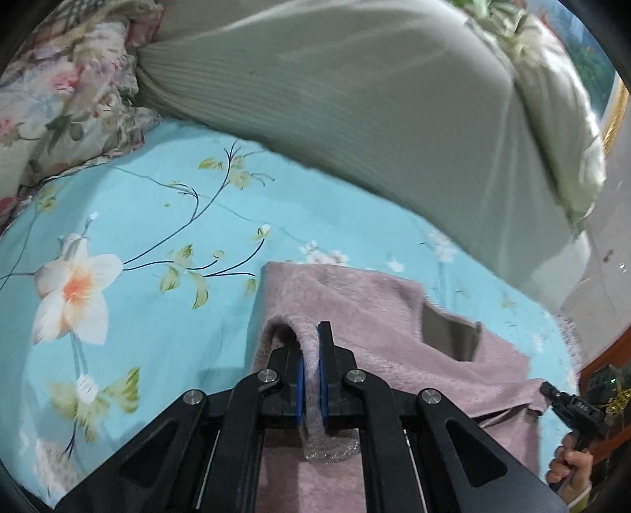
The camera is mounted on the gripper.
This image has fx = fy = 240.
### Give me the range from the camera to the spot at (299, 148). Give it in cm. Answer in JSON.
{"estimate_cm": 32.3}

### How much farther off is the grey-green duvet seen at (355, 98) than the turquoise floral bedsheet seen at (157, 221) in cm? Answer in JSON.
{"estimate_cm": 5.8}

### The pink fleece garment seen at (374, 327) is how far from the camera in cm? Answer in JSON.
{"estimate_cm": 21.8}

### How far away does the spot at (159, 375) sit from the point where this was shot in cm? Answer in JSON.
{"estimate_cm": 13.7}

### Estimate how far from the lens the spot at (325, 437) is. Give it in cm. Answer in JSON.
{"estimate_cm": 7.8}

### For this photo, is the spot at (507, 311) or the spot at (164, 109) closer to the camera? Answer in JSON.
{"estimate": "spot at (164, 109)"}

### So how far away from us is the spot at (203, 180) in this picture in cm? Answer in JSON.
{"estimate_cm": 24.3}

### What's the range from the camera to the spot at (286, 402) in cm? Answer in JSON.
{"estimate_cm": 7.0}

